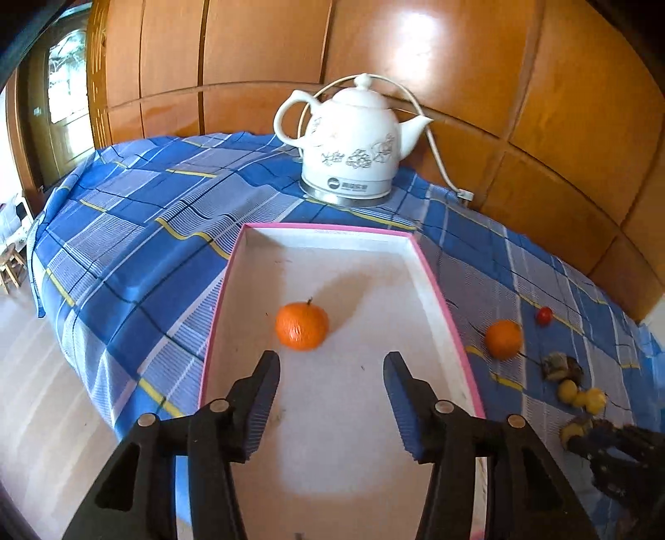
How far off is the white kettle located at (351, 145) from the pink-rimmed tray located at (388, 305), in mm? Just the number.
211
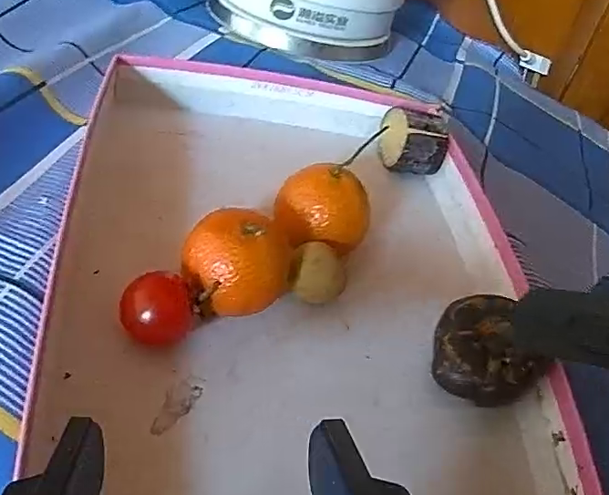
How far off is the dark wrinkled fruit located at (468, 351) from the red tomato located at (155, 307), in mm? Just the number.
114
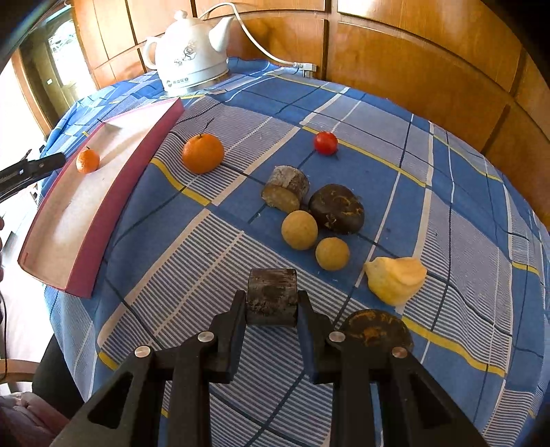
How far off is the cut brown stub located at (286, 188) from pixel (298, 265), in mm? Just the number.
55
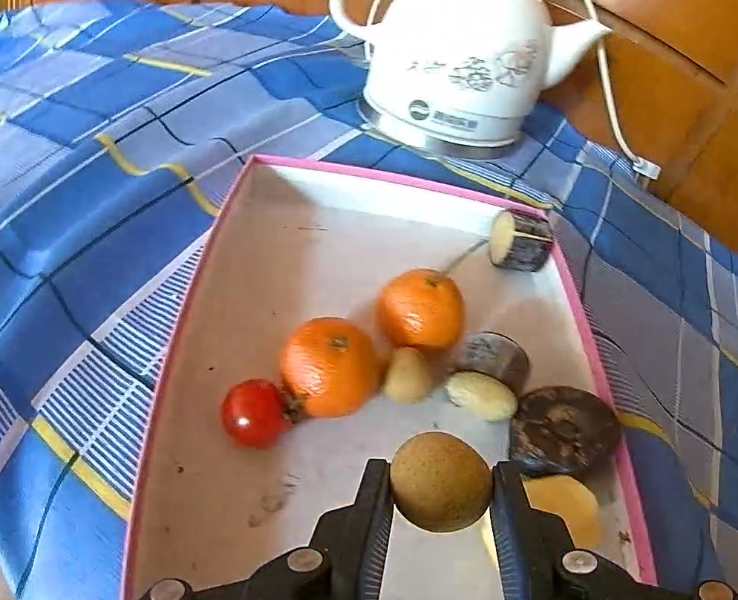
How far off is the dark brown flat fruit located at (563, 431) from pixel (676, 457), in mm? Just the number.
75
